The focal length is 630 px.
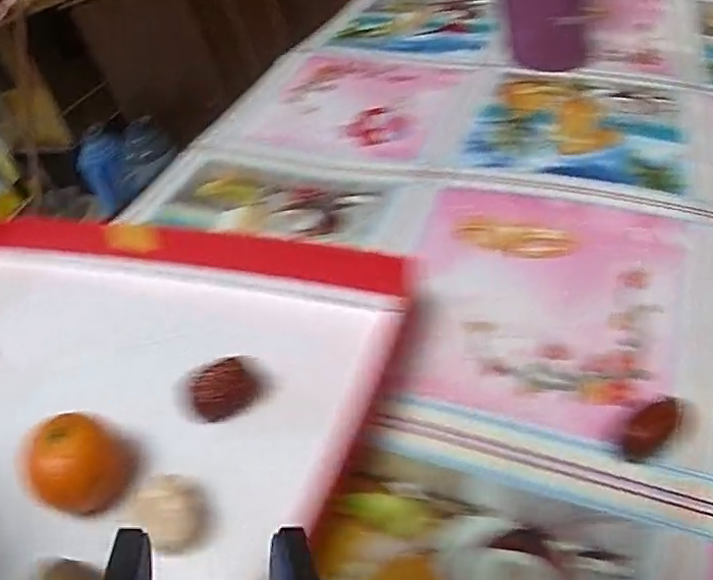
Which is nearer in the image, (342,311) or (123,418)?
(123,418)

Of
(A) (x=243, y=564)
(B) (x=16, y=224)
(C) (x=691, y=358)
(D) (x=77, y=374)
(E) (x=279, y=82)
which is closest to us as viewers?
(A) (x=243, y=564)

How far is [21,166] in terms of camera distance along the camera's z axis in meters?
2.138

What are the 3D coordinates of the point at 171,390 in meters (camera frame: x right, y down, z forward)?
(-0.071, 0.039, 0.234)

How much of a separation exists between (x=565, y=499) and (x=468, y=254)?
0.407 ft

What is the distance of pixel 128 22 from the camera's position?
1457mm

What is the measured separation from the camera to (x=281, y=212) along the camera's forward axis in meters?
0.327

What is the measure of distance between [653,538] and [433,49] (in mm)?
390

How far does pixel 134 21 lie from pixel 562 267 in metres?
1.509

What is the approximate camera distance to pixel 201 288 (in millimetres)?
277

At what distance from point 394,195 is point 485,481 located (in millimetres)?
170

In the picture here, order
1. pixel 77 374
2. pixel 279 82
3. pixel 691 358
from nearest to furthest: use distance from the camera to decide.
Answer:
1. pixel 691 358
2. pixel 77 374
3. pixel 279 82

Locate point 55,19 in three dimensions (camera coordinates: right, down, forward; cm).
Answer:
(-92.1, -93.6, 177.1)

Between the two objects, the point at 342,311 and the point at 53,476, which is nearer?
the point at 53,476

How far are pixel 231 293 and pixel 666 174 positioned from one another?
228 mm

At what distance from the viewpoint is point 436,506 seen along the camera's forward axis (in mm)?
188

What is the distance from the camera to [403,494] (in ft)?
0.635

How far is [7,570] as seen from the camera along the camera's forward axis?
0.178 m

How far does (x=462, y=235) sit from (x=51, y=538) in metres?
0.214

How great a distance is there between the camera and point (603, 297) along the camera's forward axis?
24.2 centimetres

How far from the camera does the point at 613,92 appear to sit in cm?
37.0

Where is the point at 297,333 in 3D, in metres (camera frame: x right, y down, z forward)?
(-0.023, 0.017, 0.249)

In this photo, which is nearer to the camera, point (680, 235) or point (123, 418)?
point (123, 418)
